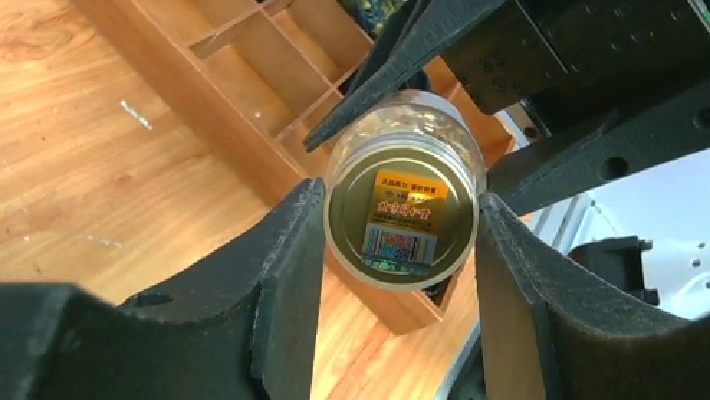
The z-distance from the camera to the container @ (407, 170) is 14 cm.
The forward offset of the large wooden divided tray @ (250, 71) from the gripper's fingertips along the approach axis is 24 cm.
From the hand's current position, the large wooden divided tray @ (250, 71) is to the left.
